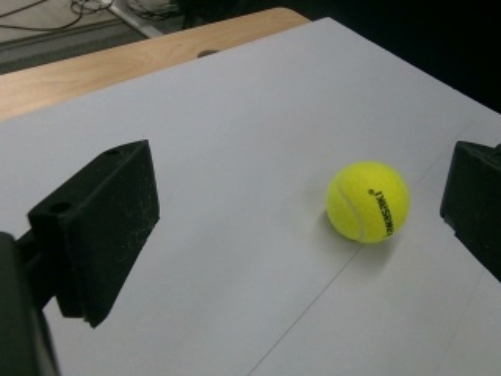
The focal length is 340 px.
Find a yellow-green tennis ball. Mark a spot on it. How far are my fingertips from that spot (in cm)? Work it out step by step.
Where the fingertips would meet: at (293, 173), depth: about 10.8 cm
Yellow-green tennis ball: at (367, 191), depth: about 24.9 cm
Forward = object depth - fingertip depth = 24.9 - 10.8 = 14.1 cm
Right of the fingertips: about 6.0 cm
Down from the fingertips: about 0.7 cm
Straight-line distance = sqrt(forward^2 + right^2 + down^2) = sqrt(14.1^2 + 6.0^2 + 0.7^2) = 15.3 cm
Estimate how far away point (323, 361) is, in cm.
22.1
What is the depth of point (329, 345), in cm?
22.8
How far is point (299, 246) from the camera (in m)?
0.276
